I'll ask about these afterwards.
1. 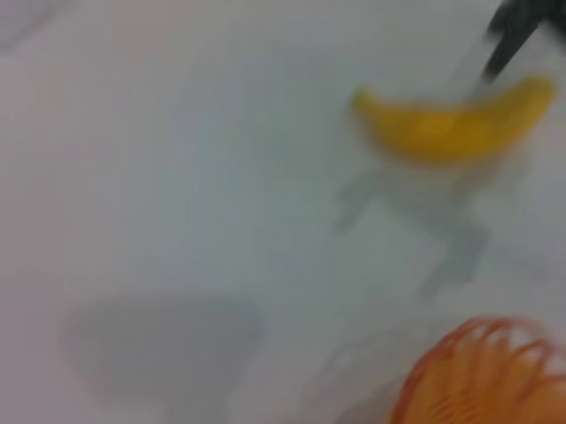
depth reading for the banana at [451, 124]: 16.6 in.
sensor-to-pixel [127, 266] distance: 13.8 in.
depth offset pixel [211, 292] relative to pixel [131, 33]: -5.7 in.
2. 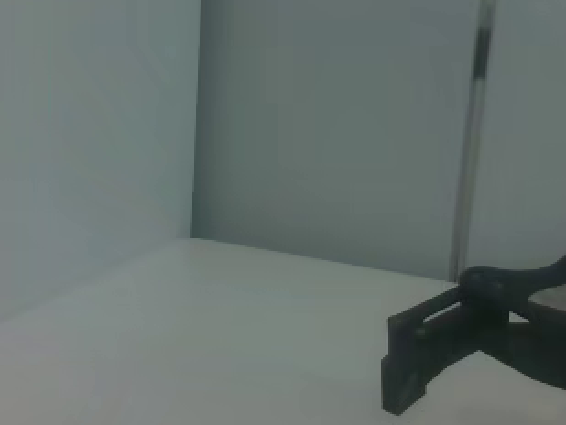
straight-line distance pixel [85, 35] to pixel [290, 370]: 11.2 in.
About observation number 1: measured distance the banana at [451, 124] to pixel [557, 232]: 4.5 in.
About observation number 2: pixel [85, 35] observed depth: 31.8 in.
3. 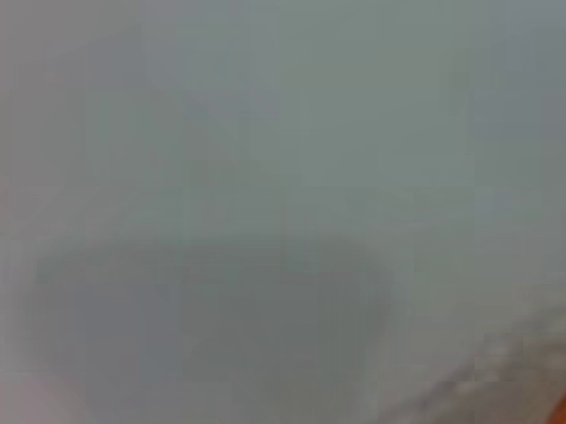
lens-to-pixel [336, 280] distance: 12.3 in.
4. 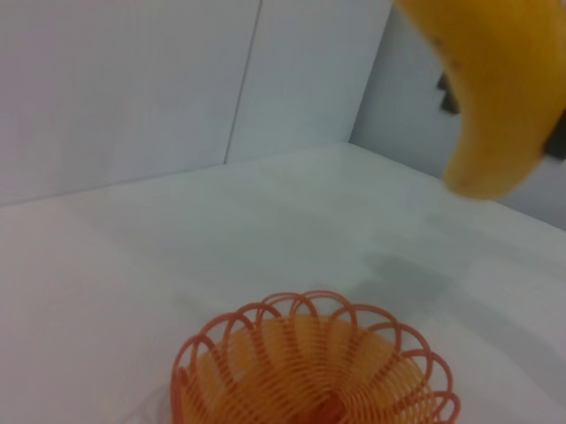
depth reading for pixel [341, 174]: 32.2 in.
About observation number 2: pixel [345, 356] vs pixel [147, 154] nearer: Pixel [345, 356].
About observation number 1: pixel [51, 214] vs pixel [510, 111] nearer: Pixel [51, 214].
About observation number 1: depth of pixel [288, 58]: 19.7 in.
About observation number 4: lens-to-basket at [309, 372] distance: 13.3 in.
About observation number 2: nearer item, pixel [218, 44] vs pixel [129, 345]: Pixel [129, 345].
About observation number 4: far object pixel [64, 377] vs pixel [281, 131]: Pixel [281, 131].
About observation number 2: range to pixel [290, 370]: 29.0 in.
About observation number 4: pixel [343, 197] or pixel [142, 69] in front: Pixel [142, 69].
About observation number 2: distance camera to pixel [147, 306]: 33.2 in.
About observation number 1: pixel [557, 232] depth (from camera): 16.2 in.
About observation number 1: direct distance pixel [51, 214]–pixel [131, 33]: 8.1 in.
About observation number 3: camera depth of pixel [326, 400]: 11.3 in.
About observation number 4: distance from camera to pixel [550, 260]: 27.4 in.
